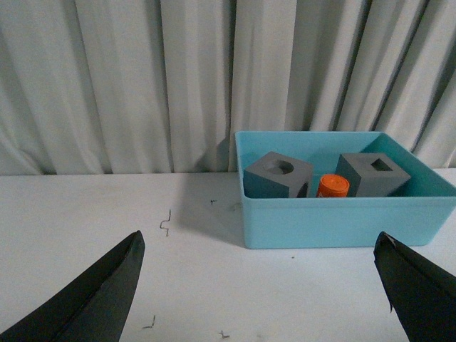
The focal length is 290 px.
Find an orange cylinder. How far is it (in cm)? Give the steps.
Pixel: (333, 185)
Edges: (318, 185), (349, 185)
Apparent size = 349 - 318 = 31 px
Real size ≈ 4.7 cm
Depth = focal length · real size / apparent size = 290 · 4.7 / 31 = 44.0 cm
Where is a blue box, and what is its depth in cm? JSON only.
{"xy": [412, 215], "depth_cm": 40.9}
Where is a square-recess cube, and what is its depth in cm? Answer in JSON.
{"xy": [278, 176], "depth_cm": 46.6}
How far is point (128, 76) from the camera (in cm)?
51.1
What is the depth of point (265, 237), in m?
0.425
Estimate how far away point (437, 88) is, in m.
0.569
